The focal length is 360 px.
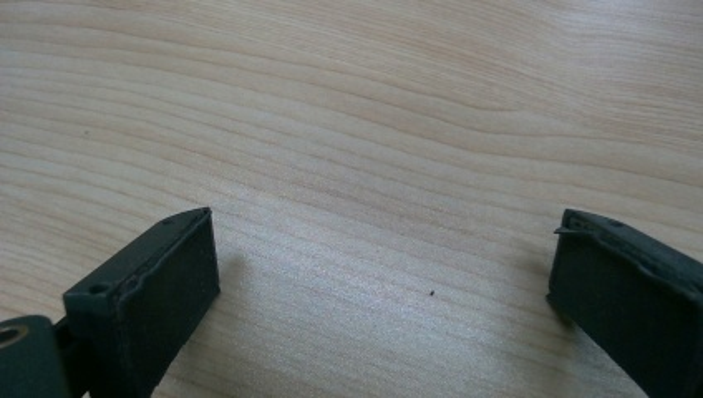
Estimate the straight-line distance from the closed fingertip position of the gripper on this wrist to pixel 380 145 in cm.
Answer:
2.5

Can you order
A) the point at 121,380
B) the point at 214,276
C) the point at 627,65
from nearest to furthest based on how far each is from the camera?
the point at 121,380
the point at 214,276
the point at 627,65

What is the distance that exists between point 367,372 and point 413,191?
5.2 centimetres

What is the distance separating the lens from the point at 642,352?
63 millimetres

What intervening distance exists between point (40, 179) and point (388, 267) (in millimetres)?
113

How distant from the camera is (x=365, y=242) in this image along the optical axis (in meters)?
0.103

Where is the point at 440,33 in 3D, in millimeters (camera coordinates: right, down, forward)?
(35, -65, 142)

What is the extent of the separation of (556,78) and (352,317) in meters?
0.112

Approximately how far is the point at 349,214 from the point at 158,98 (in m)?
0.082

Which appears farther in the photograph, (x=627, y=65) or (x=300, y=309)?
(x=627, y=65)

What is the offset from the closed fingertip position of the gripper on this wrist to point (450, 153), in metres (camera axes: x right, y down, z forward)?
(0.023, -0.021, 0.004)

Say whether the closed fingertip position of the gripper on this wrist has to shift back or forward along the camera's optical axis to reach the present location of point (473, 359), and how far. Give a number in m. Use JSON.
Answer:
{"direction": "back", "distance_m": 0.023}

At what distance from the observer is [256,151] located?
0.118m

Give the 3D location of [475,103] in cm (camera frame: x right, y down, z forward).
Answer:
(4.4, -3.3, 12.6)

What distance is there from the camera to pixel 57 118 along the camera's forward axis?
125 millimetres

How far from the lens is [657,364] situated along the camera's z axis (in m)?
0.060

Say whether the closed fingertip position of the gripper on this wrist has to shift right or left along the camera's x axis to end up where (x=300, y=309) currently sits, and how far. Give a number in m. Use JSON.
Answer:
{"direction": "left", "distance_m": 0.022}

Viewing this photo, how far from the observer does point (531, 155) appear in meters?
0.116

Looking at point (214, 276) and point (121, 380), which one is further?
point (214, 276)

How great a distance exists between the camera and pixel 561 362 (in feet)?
0.292

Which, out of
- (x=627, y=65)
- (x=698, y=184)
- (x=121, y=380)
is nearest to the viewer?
(x=121, y=380)

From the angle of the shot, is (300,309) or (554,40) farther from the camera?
(554,40)

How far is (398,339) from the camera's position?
0.092m

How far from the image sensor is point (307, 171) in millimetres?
114

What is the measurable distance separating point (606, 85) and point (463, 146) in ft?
0.202

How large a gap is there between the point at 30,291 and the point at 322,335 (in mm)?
82

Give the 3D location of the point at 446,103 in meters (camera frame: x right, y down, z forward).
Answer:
(0.034, -0.033, 0.126)
